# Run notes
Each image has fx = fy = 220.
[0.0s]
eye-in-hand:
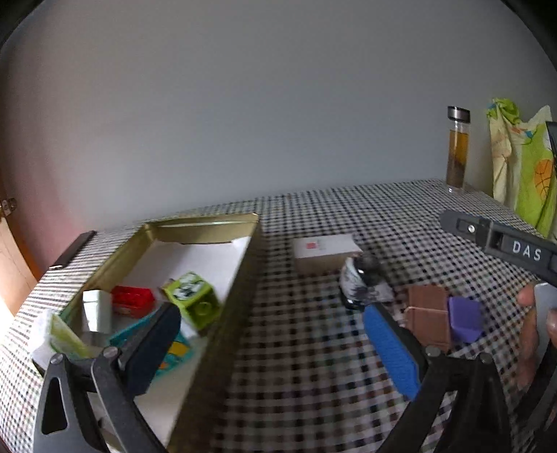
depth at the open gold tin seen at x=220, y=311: 0.143 m.
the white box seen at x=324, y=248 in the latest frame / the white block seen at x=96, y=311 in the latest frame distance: 0.261 m.
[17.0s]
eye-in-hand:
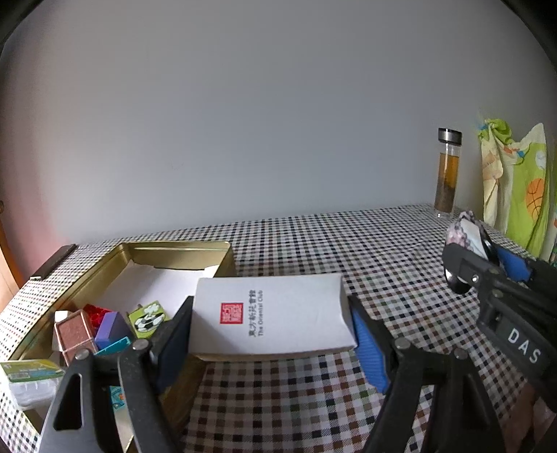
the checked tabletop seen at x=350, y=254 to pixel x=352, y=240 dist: 0.045 m.
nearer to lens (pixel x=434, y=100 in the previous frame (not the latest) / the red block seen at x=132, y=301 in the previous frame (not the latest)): The red block seen at x=132, y=301 in the previous frame (not the latest).
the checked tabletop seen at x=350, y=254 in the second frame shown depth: 0.315 m.
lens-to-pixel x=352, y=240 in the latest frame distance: 0.354 m.
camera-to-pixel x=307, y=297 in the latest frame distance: 0.100 m.
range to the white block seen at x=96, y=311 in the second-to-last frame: 0.157 m.
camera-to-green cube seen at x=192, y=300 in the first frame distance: 0.154 m.
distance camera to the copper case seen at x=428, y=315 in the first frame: 0.149 m.
